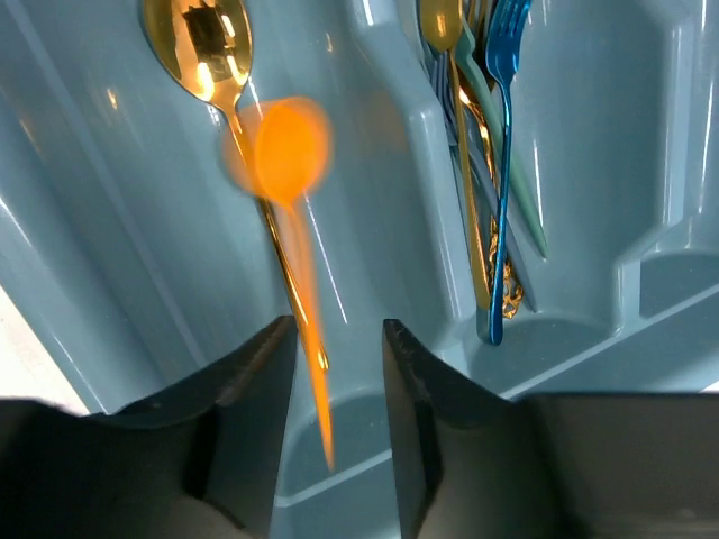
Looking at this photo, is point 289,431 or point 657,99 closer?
point 657,99

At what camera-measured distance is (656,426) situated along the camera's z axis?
0.107ft

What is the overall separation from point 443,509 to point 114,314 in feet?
0.419

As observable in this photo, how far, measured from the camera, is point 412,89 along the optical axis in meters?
0.157

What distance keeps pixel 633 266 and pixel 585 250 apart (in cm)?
2.6

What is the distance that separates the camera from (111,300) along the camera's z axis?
149mm

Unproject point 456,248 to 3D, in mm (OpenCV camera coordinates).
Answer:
(41, -11, 179)

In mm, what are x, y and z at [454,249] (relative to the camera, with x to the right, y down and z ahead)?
(40, -11, 178)

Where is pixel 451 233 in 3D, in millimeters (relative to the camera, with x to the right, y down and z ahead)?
(38, -17, 174)

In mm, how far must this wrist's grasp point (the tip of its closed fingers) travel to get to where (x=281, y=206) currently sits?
86

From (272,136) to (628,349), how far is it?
0.236m

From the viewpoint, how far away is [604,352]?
262mm

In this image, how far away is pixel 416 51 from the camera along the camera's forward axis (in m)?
0.213

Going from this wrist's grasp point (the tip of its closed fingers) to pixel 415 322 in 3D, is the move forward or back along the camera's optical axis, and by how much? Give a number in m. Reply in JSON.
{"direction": "forward", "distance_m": 0.071}

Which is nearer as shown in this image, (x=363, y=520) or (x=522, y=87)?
(x=363, y=520)

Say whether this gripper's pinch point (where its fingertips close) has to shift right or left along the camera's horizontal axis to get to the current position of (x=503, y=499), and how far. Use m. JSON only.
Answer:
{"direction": "right", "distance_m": 0.019}

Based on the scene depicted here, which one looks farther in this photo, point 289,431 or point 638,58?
point 289,431

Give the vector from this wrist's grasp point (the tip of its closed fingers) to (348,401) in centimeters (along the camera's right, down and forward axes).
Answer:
(0.2, 6.0, 12.0)

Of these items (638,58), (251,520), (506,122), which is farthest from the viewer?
(506,122)

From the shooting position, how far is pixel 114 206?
19.3 cm

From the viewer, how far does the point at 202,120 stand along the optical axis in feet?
0.631

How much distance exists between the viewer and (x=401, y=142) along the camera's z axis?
164mm

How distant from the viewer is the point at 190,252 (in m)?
0.210

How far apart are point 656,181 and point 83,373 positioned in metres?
0.250

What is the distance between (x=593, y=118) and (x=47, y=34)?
0.245m

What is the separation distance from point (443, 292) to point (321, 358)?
0.096 meters

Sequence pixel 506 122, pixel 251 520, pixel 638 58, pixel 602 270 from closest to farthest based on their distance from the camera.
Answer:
pixel 251 520
pixel 638 58
pixel 506 122
pixel 602 270
